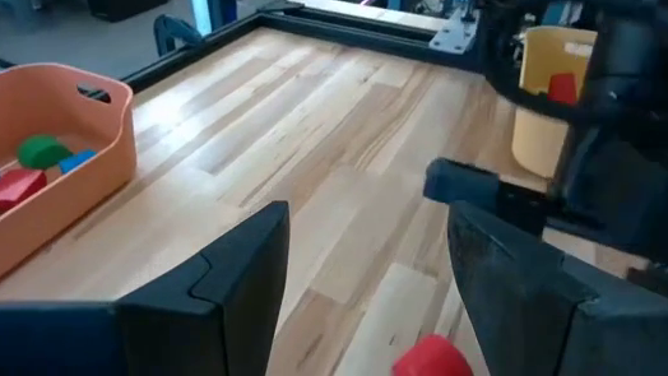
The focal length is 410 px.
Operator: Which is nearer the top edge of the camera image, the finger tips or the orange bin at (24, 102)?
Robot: The orange bin at (24, 102) is nearer the top of the camera image than the finger tips.
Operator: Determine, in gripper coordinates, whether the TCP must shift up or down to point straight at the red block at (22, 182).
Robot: You'd move down.
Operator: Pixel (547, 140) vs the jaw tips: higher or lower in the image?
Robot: In the image, pixel (547, 140) appears higher than the jaw tips.
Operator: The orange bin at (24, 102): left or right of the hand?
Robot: Should be left.
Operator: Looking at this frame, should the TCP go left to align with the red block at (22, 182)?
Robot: yes
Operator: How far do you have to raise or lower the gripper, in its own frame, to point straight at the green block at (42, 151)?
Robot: Go 6.8 centimeters down.
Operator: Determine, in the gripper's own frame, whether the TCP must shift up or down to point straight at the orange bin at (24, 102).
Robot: Move the gripper down.
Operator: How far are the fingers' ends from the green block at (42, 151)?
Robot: The gap is 36.6 centimeters.
